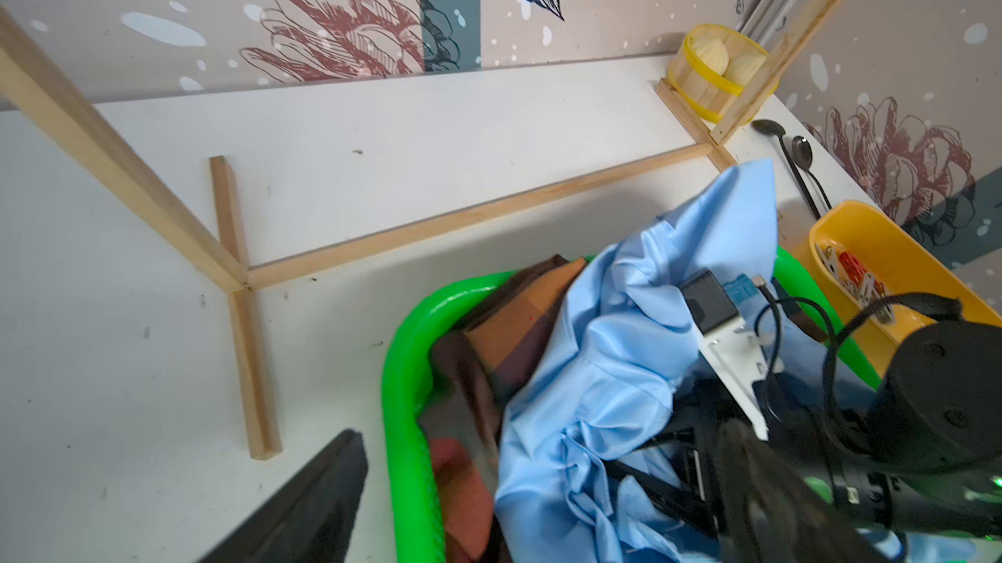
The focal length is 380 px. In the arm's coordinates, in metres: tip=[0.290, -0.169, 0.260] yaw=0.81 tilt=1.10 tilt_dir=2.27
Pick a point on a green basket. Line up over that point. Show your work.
Green basket: pixel (400, 396)
Where the gripper would land: (474, 486)
Gap right in the picture ≈ -0.053 m
Gap up in the picture ≈ 0.047 m
Picture right, in the arm's axes = (cos(yaw), sin(yaw)) = (cos(0.81), sin(0.81)) = (0.689, 0.724)
Picture up, in the arm's axes = (-sin(yaw), cos(yaw)) = (-0.724, 0.689)
Move = gap right * picture right + gap up * picture up = -0.053 * (0.689, 0.724) + 0.047 * (-0.724, 0.689) = (-0.071, -0.006) m
Goal = tip + move = (0.290, -0.169) + (-0.071, -0.006) = (0.219, -0.175) m
Length of the move = sqrt((-0.071)^2 + (-0.006)^2) = 0.071 m
Lined up before moving (within 0.02 m)? 0.071 >= 0.02, so no
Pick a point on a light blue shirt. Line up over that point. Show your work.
Light blue shirt: pixel (610, 355)
Where the gripper would land: (474, 486)
Gap right in the picture ≈ 0.074 m
Gap up in the picture ≈ 0.062 m
Picture right, in the arm's axes = (cos(yaw), sin(yaw)) = (cos(0.81), sin(0.81)) = (0.689, 0.724)
Picture up, in the arm's axes = (-sin(yaw), cos(yaw)) = (-0.724, 0.689)
Move = gap right * picture right + gap up * picture up = 0.074 * (0.689, 0.724) + 0.062 * (-0.724, 0.689) = (0.006, 0.096) m
Goal = tip + move = (0.290, -0.169) + (0.006, 0.096) = (0.296, -0.073) m
Length of the move = sqrt(0.006^2 + 0.096^2) = 0.096 m
Lined up before moving (within 0.02 m)? 0.096 >= 0.02, so no
